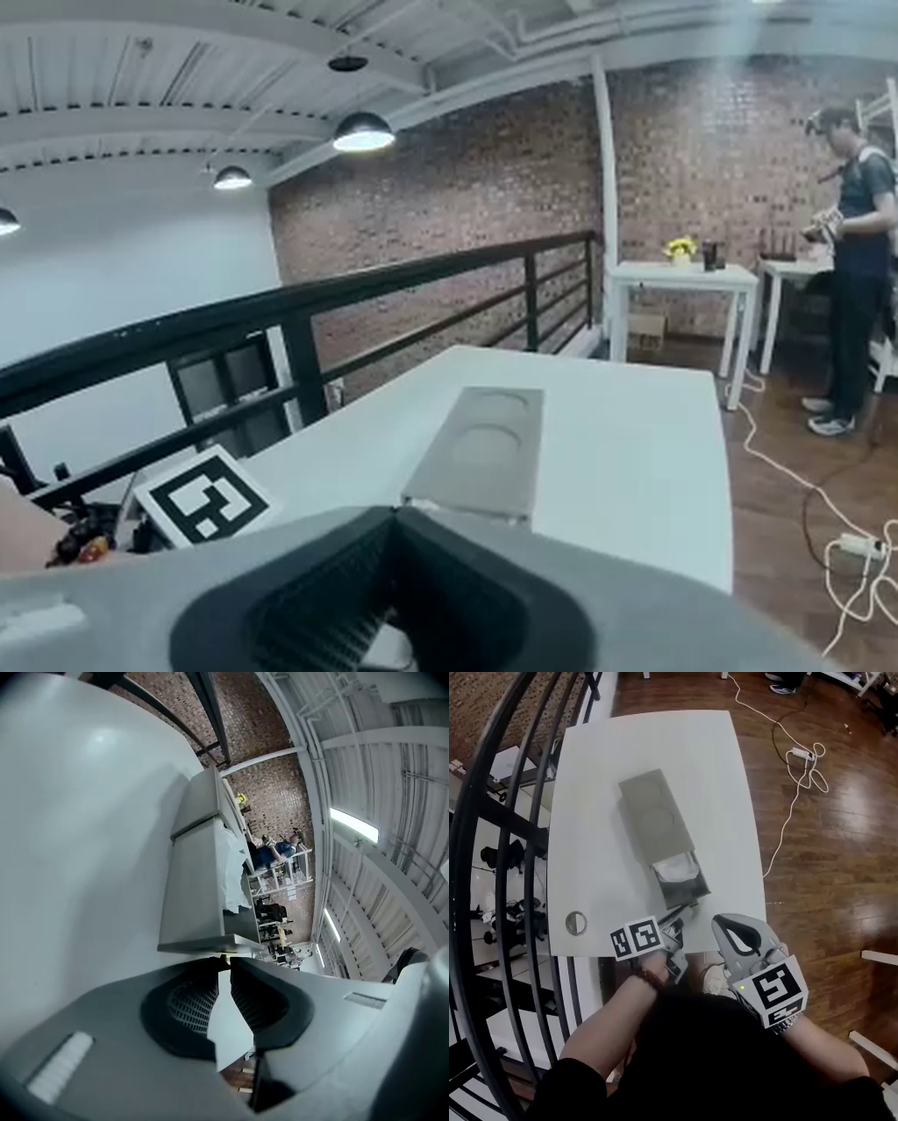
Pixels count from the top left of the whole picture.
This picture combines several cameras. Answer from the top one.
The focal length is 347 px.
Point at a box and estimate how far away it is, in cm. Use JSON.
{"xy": [485, 447], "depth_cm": 34.5}
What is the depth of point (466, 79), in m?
2.898
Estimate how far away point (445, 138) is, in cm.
320.9
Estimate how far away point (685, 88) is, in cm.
180.1
